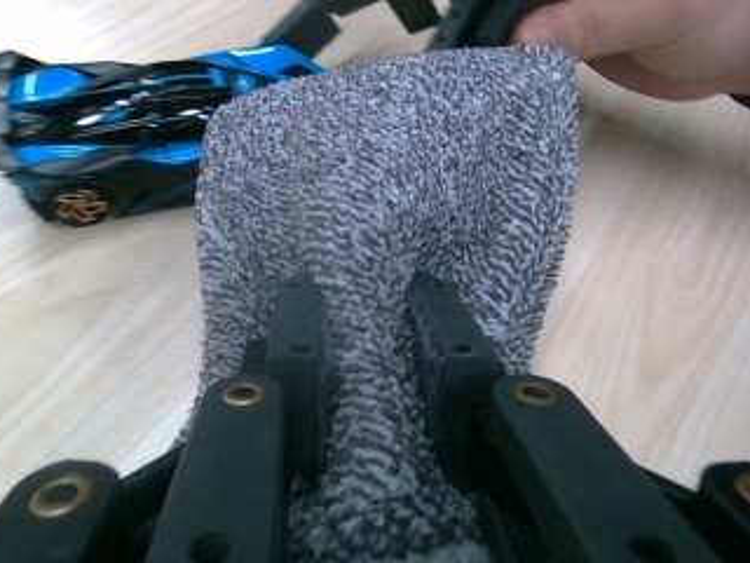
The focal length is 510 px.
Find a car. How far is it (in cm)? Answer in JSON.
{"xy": [90, 127], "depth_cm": 18.7}
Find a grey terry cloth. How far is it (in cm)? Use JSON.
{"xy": [390, 167], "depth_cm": 9.6}
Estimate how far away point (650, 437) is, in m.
0.169
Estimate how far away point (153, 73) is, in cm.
20.2
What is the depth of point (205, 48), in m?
0.267
